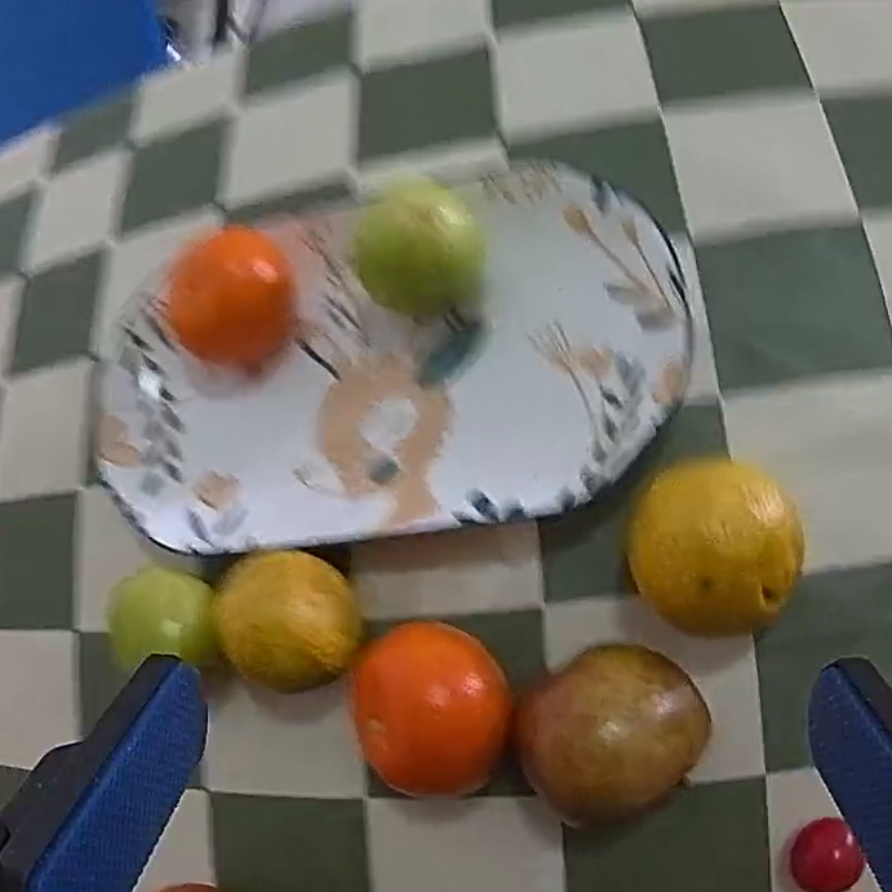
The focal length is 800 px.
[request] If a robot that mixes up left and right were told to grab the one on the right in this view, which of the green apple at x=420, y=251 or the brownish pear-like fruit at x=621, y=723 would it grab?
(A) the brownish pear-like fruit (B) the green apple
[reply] B
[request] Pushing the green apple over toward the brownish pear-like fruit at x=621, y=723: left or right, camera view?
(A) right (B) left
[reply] A
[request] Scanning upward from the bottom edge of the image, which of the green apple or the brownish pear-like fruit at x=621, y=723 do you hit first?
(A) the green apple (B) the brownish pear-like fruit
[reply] B
